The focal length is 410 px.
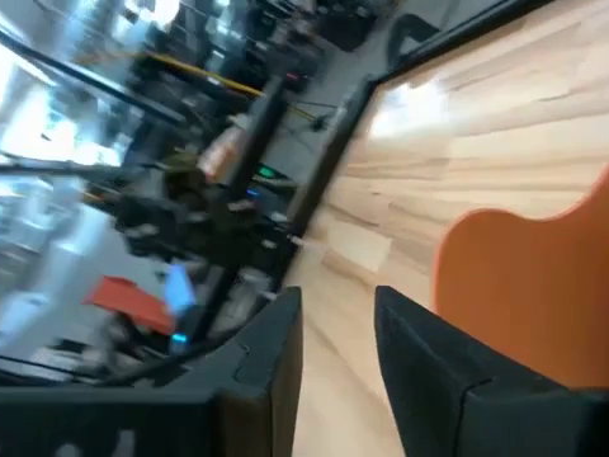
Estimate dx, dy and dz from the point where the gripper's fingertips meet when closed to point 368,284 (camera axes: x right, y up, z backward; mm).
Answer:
(59, -41, -333)

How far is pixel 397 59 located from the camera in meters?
0.64

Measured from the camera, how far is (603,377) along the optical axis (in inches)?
6.67

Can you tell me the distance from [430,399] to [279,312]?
0.110 ft

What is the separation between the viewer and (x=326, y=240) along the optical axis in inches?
24.48

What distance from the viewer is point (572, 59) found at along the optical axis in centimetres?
31.6

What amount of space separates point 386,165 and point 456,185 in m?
0.17

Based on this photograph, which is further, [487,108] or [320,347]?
[320,347]

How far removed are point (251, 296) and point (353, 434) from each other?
1.478 feet

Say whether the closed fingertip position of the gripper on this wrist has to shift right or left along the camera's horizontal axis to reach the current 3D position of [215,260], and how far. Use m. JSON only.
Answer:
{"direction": "left", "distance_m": 0.162}

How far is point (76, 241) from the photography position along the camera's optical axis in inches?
146.90

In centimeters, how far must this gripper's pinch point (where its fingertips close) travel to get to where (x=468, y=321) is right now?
6.5

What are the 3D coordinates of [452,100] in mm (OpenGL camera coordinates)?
(165, 142, -459)

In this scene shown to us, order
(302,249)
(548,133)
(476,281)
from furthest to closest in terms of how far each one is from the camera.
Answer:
(302,249) → (548,133) → (476,281)

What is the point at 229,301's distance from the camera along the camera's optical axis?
928mm

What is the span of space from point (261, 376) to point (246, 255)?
661 millimetres

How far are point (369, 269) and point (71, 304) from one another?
396.1 cm

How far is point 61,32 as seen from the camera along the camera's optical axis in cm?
407.4

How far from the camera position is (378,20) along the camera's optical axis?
459.5cm

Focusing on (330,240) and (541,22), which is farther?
(330,240)

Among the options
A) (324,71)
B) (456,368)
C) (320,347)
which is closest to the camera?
(456,368)

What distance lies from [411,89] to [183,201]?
36.1 cm

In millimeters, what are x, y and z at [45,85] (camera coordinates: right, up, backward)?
(-2375, 1306, -3735)

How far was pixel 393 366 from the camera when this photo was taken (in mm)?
88

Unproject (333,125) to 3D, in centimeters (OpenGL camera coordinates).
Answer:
(5.6, 20.3, -81.1)

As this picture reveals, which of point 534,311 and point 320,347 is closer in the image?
point 534,311

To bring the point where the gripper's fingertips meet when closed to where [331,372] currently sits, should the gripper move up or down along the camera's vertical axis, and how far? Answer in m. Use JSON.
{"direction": "down", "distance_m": 0.131}
